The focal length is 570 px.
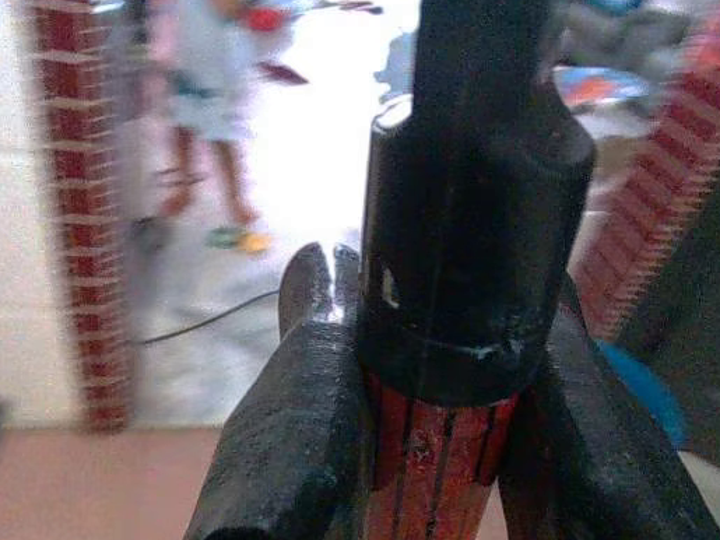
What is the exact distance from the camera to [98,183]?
0.670 meters

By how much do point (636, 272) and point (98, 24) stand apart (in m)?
0.860

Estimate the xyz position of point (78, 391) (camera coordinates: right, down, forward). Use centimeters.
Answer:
(-42.7, 18.4, 87.3)

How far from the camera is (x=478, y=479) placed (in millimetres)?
74

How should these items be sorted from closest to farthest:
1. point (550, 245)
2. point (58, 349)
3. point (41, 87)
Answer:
point (550, 245)
point (41, 87)
point (58, 349)

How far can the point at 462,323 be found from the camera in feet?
0.190

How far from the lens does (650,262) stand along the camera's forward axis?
93.1 cm

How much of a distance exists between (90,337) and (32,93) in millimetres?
361

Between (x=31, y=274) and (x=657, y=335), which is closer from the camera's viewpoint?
(x=31, y=274)

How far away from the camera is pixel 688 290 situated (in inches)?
36.88

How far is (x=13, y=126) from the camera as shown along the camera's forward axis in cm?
61.5

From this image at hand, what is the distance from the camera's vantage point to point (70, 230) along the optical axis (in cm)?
70.4

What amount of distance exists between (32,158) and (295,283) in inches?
26.17

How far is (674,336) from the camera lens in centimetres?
98.6

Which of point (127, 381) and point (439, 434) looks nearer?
point (439, 434)

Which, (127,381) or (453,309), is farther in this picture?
(127,381)

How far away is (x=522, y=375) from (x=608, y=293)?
1022 mm

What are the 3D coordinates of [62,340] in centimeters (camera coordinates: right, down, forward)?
(-42.5, 10.1, 82.2)

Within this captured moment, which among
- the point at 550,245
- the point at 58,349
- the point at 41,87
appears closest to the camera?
the point at 550,245

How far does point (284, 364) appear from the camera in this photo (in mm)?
68

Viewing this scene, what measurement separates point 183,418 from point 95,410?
0.134m

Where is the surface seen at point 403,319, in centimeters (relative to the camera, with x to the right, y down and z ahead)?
(0.5, 0.5, 6.1)

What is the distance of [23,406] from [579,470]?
1.010 metres
